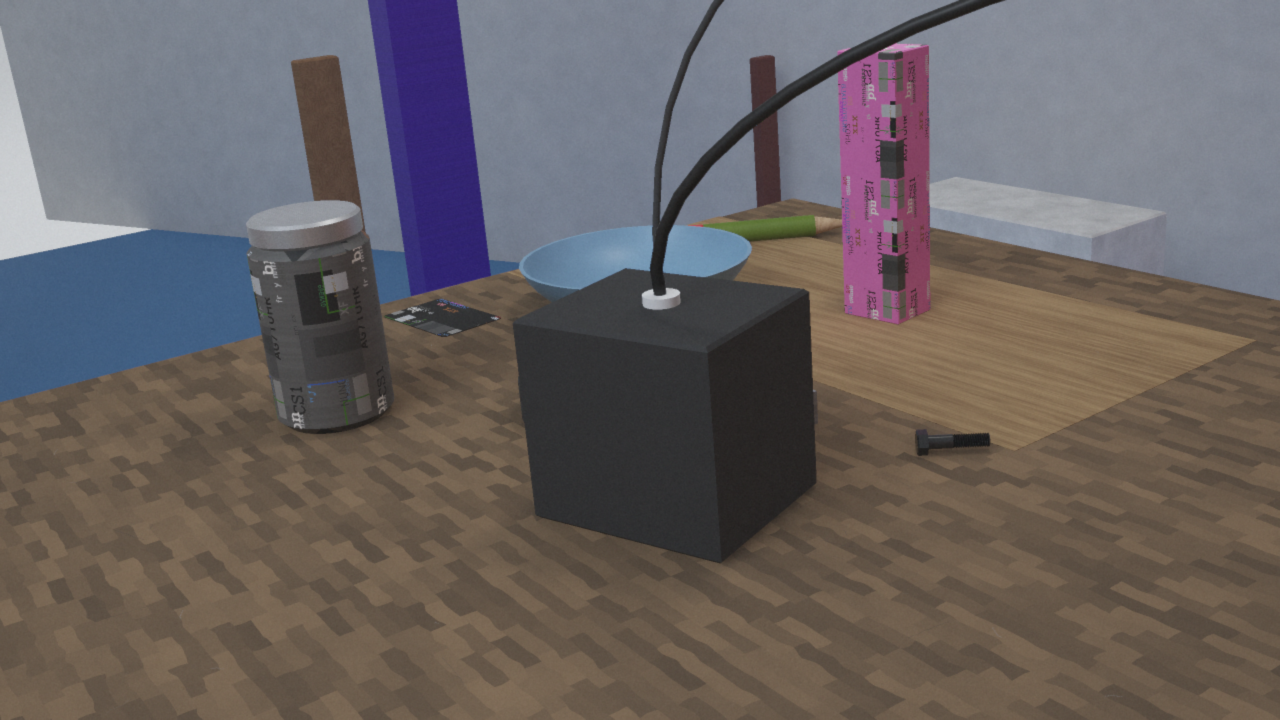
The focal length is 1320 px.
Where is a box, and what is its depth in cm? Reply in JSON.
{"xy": [886, 183], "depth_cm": 89.2}
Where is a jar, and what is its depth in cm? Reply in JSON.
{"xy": [320, 316], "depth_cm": 78.6}
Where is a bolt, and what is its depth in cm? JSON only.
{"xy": [948, 441], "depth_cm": 71.3}
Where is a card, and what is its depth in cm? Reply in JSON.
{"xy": [442, 317], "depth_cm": 102.1}
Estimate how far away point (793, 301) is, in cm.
64.4
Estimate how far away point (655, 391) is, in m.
0.61
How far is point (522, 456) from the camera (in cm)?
76.0
